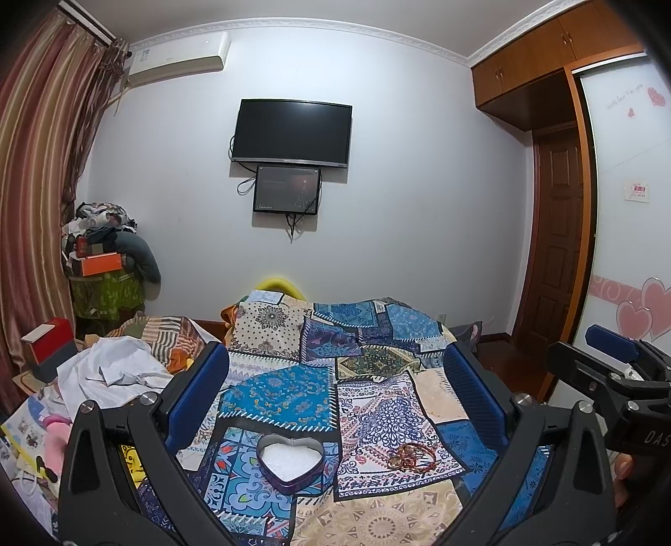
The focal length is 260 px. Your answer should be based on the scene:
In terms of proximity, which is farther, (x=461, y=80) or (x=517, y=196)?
(x=517, y=196)

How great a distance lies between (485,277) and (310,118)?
181.7 centimetres

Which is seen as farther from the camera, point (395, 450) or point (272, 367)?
point (272, 367)

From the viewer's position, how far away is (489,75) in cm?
133.1

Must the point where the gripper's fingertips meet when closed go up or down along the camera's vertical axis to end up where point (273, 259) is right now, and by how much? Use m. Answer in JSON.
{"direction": "up", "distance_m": 0.108}

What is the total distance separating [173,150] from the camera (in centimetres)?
138.0

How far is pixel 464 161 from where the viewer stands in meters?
1.70

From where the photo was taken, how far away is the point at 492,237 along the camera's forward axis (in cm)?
185.1

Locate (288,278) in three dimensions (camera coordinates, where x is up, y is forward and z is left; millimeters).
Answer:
(-47, 1681, 316)

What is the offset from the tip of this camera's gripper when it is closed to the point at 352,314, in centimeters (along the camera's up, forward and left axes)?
(-14.5, 93.2, -6.8)

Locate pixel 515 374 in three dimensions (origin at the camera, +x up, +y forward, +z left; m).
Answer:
(-0.792, 1.506, -1.364)

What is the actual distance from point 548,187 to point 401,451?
2.33 m

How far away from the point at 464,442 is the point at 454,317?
5.996ft

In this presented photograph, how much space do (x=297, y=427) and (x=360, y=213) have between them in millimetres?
1443

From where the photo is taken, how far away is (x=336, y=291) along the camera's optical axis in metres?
1.75

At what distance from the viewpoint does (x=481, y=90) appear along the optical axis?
148.7 centimetres

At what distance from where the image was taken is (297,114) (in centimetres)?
140.4

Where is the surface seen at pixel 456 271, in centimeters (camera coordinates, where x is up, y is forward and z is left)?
(0.0, 185.6, -93.1)

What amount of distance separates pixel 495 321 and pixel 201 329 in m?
2.33

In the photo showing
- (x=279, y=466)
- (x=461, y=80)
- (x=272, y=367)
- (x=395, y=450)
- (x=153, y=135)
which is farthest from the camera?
(x=461, y=80)

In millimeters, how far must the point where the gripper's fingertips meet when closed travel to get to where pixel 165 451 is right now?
99

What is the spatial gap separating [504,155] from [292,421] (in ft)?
7.92

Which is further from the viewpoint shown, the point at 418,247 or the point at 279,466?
the point at 418,247

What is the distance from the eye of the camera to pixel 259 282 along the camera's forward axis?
65.20 inches

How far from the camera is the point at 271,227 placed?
5.241ft

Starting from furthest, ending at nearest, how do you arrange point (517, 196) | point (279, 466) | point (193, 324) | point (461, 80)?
point (517, 196) → point (461, 80) → point (193, 324) → point (279, 466)

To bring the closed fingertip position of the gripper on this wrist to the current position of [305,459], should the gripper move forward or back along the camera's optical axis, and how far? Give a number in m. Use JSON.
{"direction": "forward", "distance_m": 0.171}
